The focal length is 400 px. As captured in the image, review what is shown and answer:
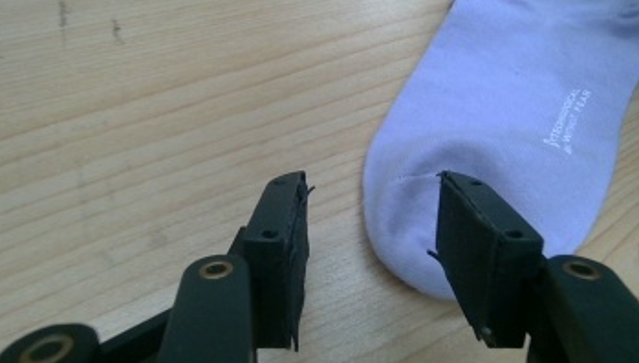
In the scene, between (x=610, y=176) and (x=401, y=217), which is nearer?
(x=401, y=217)

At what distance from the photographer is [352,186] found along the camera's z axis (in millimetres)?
140

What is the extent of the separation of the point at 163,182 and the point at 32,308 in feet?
0.172

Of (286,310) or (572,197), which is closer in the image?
(286,310)

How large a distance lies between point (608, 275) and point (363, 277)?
0.071m

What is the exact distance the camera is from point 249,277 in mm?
70

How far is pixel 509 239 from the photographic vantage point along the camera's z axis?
0.068 m

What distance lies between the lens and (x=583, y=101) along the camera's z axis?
0.155m

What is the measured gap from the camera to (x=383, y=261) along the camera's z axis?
116mm

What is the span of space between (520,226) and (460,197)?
0.047ft

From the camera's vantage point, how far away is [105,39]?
6.69 inches

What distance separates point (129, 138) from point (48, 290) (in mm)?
56

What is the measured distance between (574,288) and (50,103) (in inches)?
6.95

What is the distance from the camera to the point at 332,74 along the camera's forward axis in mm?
164

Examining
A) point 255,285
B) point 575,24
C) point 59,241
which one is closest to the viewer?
point 255,285

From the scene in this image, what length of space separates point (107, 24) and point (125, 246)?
4.11 inches

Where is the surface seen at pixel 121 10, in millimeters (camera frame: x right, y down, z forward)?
(-88, -76, 179)

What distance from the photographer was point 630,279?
4.94 inches

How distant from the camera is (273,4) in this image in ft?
0.600

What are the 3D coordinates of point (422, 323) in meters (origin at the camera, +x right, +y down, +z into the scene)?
(0.031, 0.043, 0.118)

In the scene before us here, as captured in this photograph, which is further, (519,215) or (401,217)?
(401,217)

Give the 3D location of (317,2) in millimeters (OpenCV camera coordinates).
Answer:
(-1, -83, 184)

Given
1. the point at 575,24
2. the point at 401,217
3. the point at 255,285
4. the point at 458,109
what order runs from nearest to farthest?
the point at 255,285 < the point at 401,217 < the point at 458,109 < the point at 575,24
